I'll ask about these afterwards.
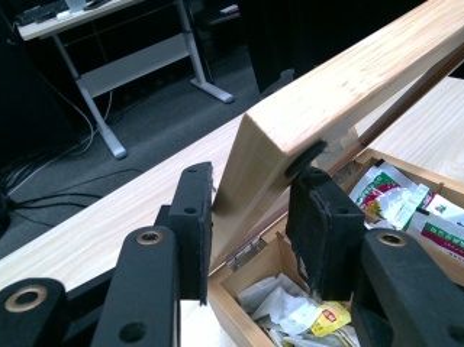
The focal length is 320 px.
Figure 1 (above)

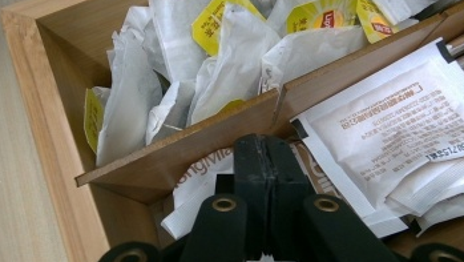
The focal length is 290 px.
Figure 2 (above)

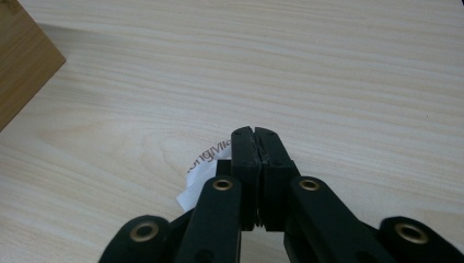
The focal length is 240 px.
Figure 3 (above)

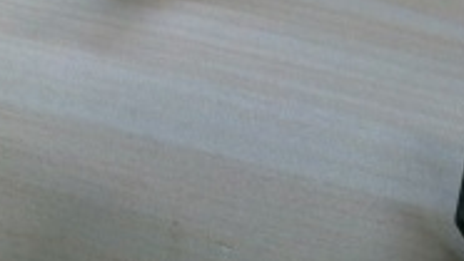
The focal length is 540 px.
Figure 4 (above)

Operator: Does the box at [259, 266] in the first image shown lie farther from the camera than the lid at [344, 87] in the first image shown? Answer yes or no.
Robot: Yes
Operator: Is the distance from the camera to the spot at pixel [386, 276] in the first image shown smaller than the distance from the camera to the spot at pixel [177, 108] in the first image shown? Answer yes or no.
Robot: Yes
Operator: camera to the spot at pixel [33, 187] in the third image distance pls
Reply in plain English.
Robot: The spot at pixel [33, 187] in the third image sits about 14.4 cm away.
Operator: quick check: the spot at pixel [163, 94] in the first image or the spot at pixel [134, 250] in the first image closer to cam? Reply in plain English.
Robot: The spot at pixel [134, 250] in the first image, I think.
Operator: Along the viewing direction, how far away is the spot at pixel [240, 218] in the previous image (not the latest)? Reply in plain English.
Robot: Estimated at 6.2 cm.
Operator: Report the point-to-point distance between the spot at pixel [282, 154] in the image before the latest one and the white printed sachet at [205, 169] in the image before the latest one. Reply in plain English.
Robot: Somewhere around 3.2 cm.
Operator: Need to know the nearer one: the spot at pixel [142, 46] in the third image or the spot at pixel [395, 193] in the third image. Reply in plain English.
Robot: The spot at pixel [395, 193] in the third image is closer.
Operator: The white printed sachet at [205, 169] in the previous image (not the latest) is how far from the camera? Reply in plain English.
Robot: Approximately 9.6 cm.
